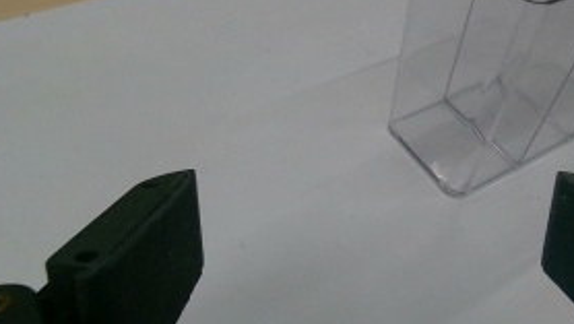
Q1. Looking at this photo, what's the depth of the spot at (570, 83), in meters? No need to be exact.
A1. The camera is 0.18 m from the spot at (570, 83).

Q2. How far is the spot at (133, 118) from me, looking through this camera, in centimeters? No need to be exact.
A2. It's about 25 cm away.

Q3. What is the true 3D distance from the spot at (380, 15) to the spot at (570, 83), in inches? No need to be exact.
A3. They're about 6 in apart.

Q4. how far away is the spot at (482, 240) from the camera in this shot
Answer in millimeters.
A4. Close to 192 mm.

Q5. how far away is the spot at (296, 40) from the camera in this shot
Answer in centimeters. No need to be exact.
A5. Somewhere near 30 cm.

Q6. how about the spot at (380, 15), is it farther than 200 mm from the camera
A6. Yes

